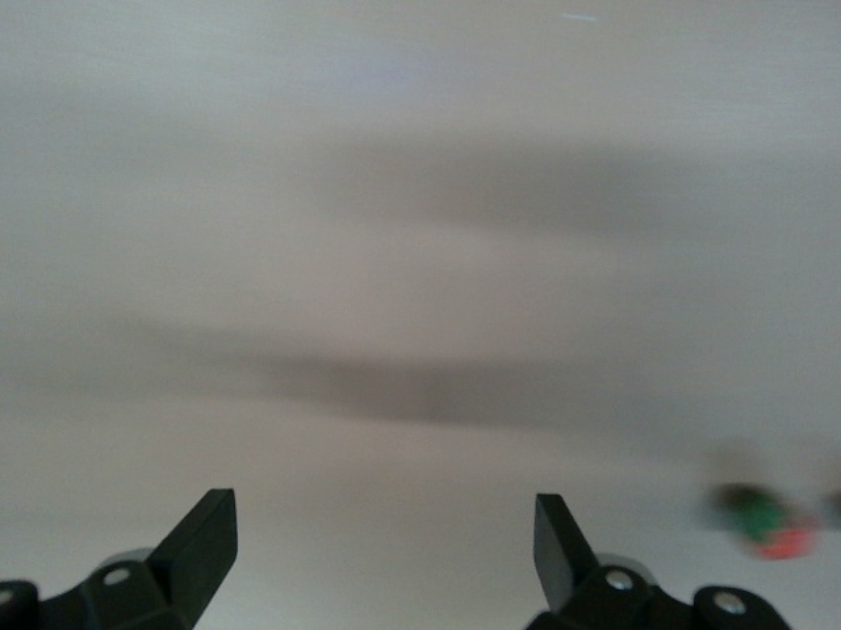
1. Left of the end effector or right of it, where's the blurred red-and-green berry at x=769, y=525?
right
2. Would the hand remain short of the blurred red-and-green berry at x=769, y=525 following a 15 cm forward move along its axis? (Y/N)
N
